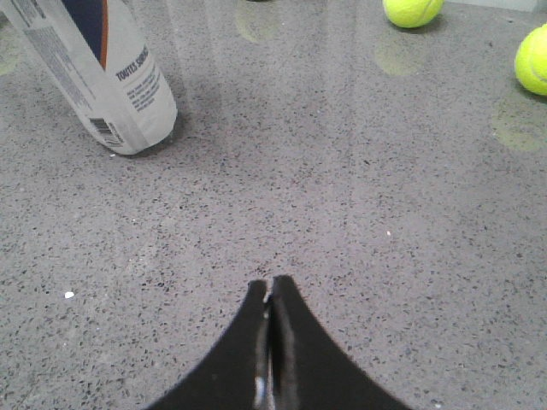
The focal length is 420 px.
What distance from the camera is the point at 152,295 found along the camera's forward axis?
25.9cm

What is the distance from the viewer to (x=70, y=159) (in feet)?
1.146

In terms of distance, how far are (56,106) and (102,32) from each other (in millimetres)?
162

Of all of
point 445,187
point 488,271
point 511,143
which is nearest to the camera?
point 488,271

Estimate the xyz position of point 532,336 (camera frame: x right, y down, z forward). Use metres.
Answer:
(0.146, 0.079, 0.237)

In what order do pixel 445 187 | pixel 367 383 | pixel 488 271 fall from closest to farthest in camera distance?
pixel 367 383
pixel 488 271
pixel 445 187

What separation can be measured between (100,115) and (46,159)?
7.9 cm

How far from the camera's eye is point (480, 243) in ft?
0.928

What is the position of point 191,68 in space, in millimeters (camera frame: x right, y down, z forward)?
(-84, -135, 452)

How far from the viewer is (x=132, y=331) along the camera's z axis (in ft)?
0.796

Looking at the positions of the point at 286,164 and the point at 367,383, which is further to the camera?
the point at 286,164

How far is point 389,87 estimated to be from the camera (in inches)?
16.48

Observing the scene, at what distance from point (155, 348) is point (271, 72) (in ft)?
1.002

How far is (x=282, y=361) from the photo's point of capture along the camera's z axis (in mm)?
83

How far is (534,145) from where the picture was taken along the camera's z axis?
353 mm

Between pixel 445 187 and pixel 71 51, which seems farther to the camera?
pixel 445 187

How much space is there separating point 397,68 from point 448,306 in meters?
0.278

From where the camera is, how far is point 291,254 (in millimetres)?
278

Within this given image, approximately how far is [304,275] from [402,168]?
130mm

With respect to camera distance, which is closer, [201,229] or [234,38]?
[201,229]

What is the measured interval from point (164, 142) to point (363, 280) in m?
0.206

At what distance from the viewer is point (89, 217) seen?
305 millimetres

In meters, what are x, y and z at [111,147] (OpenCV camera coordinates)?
(-0.130, -0.039, 0.346)
